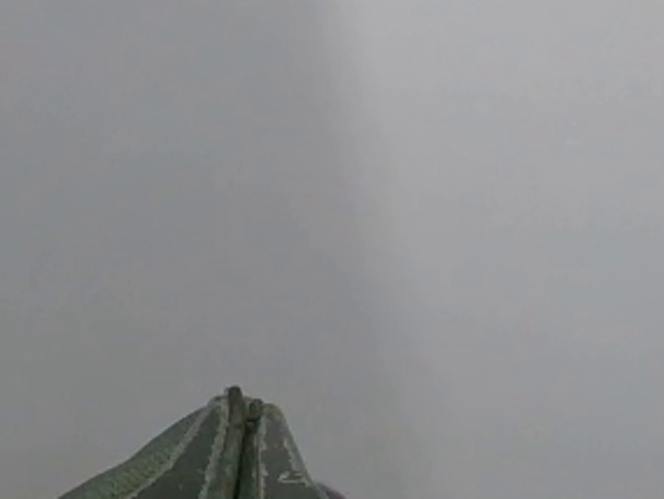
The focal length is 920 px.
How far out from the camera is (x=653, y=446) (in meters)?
0.76

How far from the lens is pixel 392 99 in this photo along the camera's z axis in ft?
2.38

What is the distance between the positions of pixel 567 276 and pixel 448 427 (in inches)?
6.39

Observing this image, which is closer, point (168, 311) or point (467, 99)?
point (467, 99)

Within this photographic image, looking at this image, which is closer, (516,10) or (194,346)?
(516,10)

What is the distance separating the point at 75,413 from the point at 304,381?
0.712 feet

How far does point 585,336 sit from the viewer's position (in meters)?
0.75

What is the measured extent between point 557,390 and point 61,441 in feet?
1.47

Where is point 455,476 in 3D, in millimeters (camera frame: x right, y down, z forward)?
(107, 198, 788)

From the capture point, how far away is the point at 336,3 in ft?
2.35

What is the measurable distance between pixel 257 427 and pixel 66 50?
685mm

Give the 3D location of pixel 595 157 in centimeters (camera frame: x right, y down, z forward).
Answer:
(20.1, -7.0, 71.7)

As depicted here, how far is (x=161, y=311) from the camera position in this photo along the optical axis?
78.6 cm

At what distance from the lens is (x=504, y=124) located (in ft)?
2.36

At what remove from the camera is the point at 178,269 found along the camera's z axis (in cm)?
77.7

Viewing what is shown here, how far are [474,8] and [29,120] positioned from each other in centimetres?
37.6

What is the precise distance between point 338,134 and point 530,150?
0.15 m

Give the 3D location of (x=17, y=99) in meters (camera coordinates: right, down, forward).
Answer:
(-0.267, -0.127, 0.768)

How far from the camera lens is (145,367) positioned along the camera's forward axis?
0.80m

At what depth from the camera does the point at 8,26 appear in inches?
29.78

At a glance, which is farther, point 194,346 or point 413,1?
point 194,346
